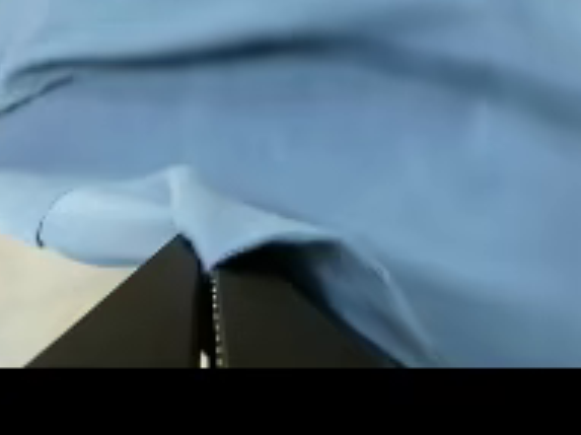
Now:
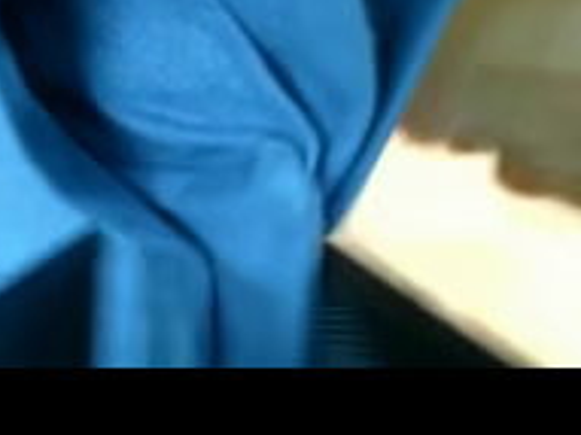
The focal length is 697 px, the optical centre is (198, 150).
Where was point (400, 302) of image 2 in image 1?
on the gripper
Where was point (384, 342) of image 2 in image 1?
on the gripper
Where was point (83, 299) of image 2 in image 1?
on the gripper
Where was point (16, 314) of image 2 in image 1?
on the gripper
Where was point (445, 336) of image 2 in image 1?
on the gripper
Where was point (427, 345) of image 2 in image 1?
on the gripper
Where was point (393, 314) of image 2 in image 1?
on the gripper
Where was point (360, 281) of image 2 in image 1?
on the gripper
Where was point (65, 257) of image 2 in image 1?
on the gripper
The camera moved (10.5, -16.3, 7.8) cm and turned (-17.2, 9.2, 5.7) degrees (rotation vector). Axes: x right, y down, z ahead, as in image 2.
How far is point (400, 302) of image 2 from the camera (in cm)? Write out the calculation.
Same point in image 1: it moves with the camera, so can't triangulate
Estimated depth ≈ 12.3 cm
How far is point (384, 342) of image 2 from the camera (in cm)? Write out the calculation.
Same point in image 1: it moves with the camera, so can't triangulate
Estimated depth ≈ 11.1 cm
